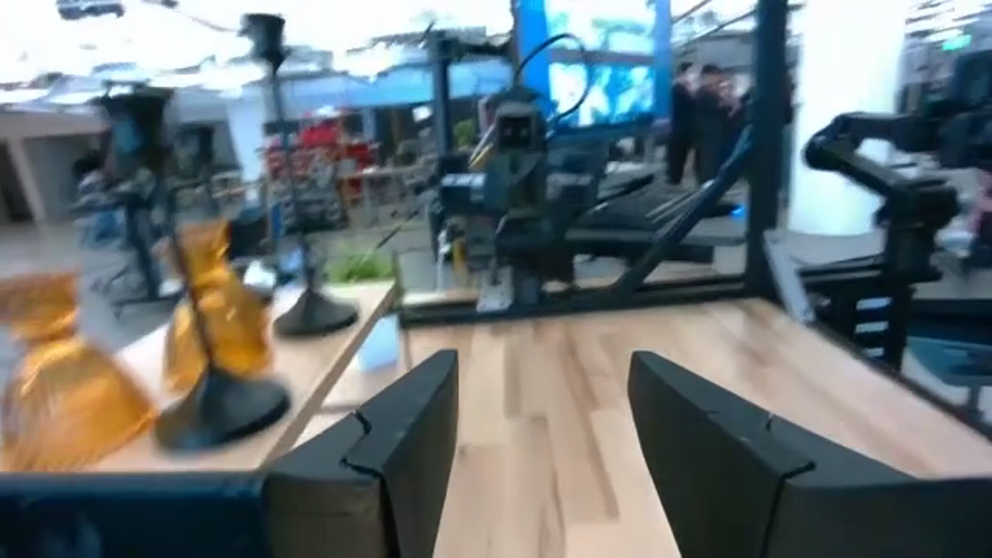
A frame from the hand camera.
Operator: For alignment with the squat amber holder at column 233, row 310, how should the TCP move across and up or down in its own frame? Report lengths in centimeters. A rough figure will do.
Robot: left 17cm; down 6cm
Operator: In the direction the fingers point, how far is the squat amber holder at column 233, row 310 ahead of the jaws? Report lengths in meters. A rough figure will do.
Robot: 0.18m
